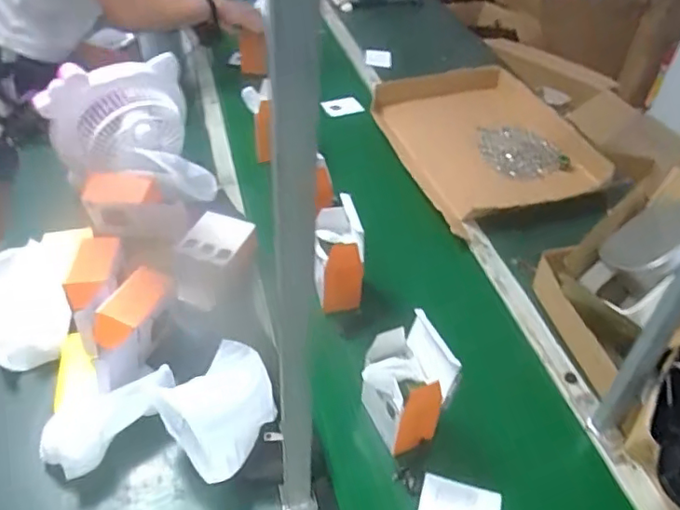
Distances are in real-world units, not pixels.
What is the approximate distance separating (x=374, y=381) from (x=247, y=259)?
34.2cm

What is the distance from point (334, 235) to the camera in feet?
3.012

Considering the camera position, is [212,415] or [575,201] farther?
[575,201]

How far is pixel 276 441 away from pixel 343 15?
1.437 metres

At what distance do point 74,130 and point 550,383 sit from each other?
2.901 feet

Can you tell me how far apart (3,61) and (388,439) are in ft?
3.607

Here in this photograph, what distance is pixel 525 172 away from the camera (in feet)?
4.053

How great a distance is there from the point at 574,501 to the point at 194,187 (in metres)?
0.806

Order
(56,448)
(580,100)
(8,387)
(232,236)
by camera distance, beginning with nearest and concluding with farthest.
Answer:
(56,448)
(8,387)
(232,236)
(580,100)

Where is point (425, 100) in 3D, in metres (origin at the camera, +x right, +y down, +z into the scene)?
(0.202, -0.367, 1.384)

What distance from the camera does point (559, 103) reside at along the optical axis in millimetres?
2008

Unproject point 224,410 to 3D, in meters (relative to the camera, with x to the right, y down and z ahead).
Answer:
(-0.145, 0.195, 0.733)

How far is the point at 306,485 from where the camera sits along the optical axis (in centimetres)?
73.2

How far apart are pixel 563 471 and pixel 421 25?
1.303 meters

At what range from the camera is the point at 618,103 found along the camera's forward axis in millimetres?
2005

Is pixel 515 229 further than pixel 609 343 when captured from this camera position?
Yes

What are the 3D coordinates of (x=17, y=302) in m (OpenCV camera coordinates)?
(-0.467, 0.069, 0.846)

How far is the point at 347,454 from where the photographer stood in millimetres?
820

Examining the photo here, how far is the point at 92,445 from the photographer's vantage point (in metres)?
0.722

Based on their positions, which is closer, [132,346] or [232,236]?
[132,346]

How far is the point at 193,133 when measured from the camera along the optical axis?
1.159 metres

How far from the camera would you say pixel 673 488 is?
0.587 m

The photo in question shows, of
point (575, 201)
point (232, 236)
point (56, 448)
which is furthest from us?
point (575, 201)
